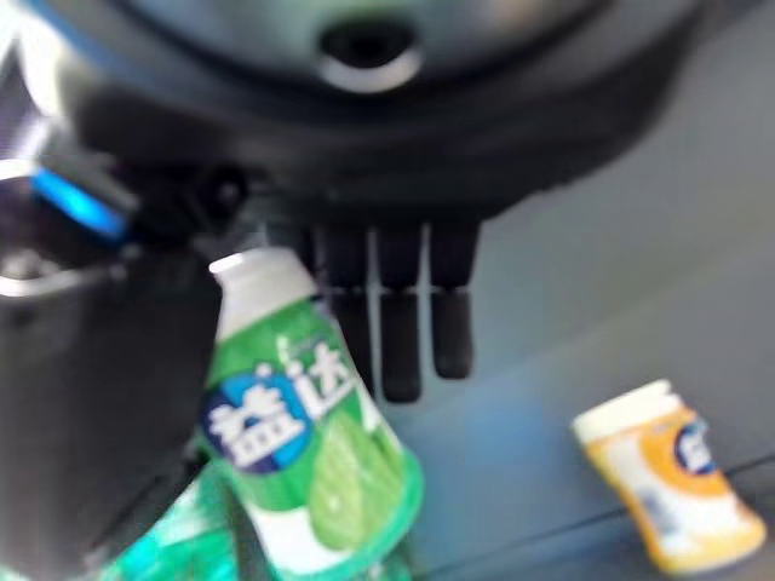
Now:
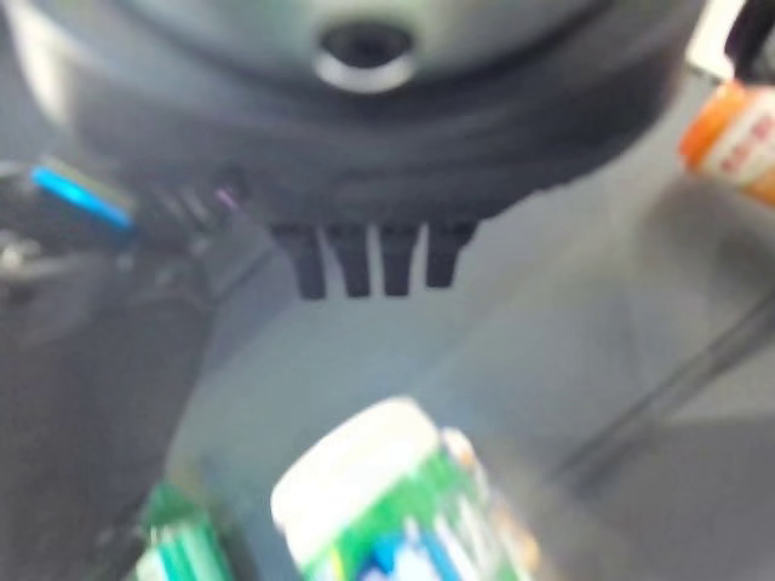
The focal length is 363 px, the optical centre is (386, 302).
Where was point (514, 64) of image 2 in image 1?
on the gripper
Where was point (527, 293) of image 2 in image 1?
[737, 212]
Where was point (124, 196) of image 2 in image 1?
moved
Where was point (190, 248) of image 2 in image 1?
on the gripper
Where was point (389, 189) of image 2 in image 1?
on the gripper
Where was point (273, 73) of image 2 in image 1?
on the gripper
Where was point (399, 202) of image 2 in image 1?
on the gripper
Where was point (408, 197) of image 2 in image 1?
on the gripper
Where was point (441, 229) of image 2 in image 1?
on the gripper
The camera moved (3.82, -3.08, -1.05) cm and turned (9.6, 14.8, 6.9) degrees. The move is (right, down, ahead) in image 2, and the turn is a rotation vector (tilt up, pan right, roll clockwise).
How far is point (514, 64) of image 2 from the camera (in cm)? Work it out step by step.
Same point in image 1: it moves with the camera, so can't triangulate
Depth by eye ≈ 4.5 cm
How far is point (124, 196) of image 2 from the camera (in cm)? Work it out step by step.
Same point in image 1: it moved, so can't triangulate
Depth by eye ≈ 6.5 cm
